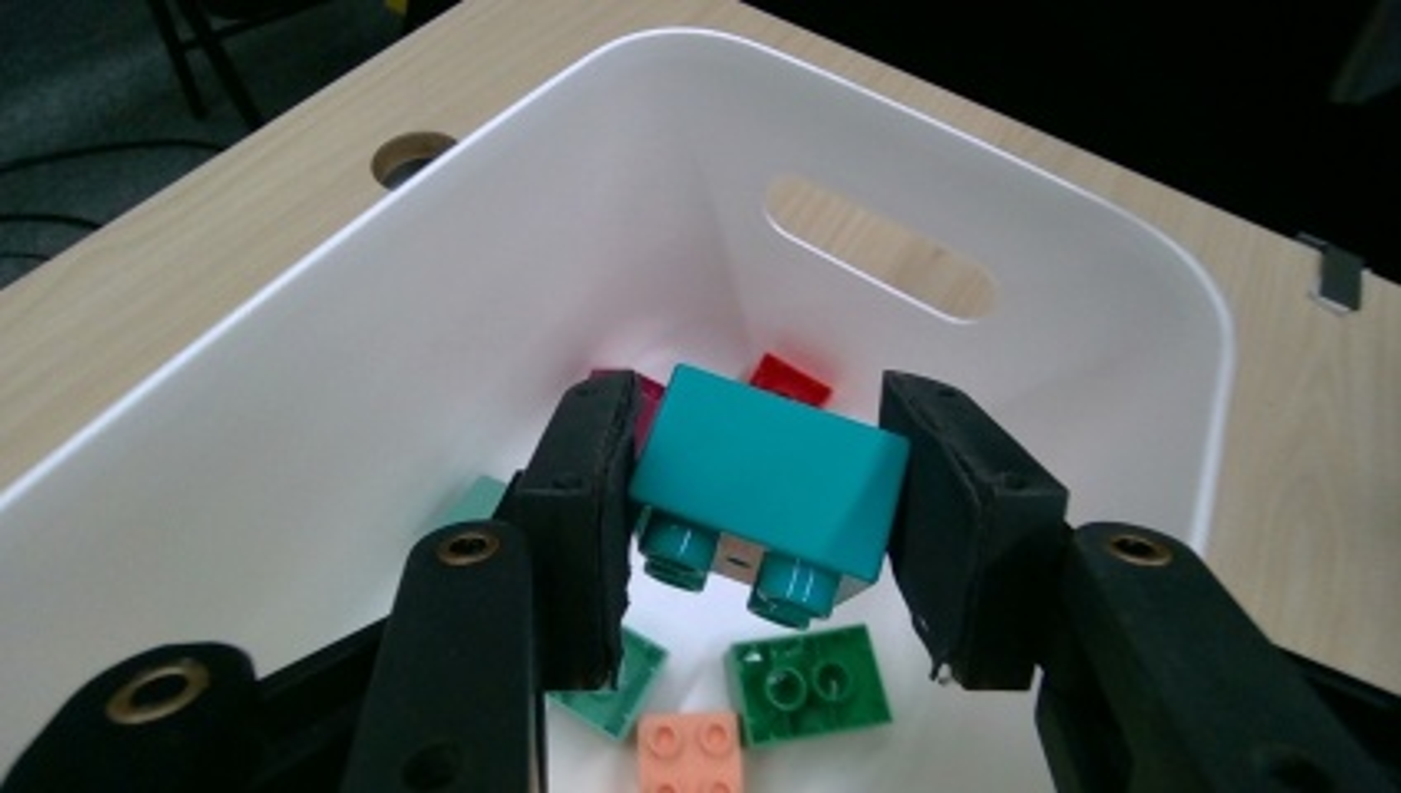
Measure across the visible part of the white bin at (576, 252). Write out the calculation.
True size ~ 24.3 cm
Edges: (64, 446), (1173, 244)
Size in pixels = sqrt((1173 - 64)**2 + (446 - 244)**2) = 1127 px
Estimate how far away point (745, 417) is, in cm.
9.4
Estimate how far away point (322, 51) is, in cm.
138.3
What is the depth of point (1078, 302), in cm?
20.5
